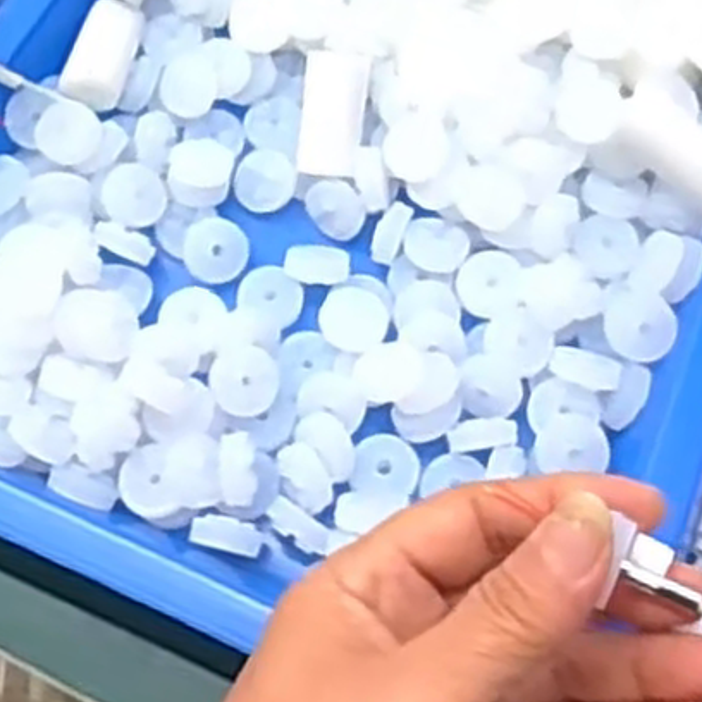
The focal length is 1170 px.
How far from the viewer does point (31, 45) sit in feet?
1.276

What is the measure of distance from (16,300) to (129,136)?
69mm

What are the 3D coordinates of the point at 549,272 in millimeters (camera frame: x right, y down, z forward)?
(61, -24, 360)

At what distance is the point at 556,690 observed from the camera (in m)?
0.283

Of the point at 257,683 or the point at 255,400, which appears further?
the point at 255,400

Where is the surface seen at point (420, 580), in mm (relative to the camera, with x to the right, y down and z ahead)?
(16, 51, 271)

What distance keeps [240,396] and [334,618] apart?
0.343 ft

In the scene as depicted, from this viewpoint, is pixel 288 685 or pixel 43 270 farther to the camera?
pixel 43 270

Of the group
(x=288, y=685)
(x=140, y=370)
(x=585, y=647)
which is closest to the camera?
(x=288, y=685)

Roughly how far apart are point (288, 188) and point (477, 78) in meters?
0.073

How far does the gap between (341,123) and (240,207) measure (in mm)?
46

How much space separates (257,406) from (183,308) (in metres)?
0.038

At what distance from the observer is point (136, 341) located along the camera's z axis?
35.1 centimetres

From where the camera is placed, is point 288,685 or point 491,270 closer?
point 288,685

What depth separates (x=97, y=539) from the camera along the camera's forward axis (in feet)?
1.116

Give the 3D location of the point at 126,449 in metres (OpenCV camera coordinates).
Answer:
(-0.065, 0.028, 0.347)

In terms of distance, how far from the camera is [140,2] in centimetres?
40.2

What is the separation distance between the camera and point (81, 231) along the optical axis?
36.7cm

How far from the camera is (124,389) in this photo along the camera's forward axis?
34.1 centimetres

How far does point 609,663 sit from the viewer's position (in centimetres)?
27.5

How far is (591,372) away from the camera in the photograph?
0.350 meters

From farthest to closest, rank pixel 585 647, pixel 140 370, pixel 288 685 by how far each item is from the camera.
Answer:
pixel 140 370
pixel 585 647
pixel 288 685

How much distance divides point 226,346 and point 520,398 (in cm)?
8.9
